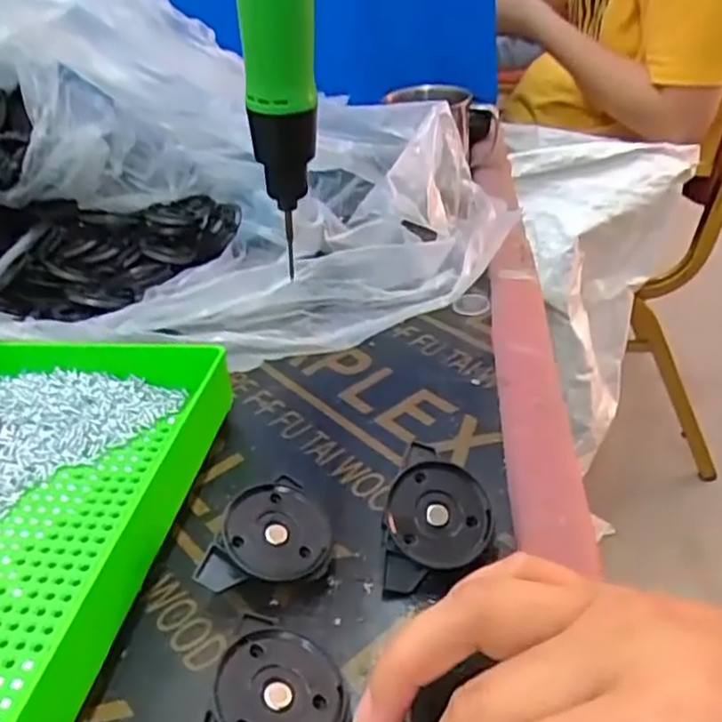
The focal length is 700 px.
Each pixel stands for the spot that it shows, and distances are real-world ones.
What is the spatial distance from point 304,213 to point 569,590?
0.385m

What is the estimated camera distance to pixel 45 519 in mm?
306

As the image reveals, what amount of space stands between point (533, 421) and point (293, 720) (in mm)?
175

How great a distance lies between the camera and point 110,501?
31.2 cm

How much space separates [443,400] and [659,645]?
8.37 inches

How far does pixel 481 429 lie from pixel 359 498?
0.235 feet

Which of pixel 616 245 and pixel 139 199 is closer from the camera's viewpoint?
pixel 139 199

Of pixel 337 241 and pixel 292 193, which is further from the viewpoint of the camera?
pixel 337 241

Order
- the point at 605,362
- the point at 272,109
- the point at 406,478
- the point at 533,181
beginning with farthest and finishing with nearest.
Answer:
the point at 605,362 → the point at 533,181 → the point at 272,109 → the point at 406,478

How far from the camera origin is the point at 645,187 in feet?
2.620

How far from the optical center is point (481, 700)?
172 mm

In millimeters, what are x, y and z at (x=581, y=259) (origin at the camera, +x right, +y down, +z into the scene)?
(256, -118, 817)

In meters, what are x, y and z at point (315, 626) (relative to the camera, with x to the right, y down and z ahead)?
(-0.017, 0.100, 0.264)

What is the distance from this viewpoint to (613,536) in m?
1.175

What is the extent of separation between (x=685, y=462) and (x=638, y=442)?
0.092m

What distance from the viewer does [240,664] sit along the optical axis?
0.752ft

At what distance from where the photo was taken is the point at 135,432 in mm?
347

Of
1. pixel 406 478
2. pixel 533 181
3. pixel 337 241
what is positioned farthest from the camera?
pixel 533 181

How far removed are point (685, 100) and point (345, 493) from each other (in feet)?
2.967

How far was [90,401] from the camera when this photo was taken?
14.19 inches

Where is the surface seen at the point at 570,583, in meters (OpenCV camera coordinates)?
(0.058, 0.061, 0.194)

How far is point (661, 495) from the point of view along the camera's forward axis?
4.111 ft

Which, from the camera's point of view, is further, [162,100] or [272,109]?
[162,100]
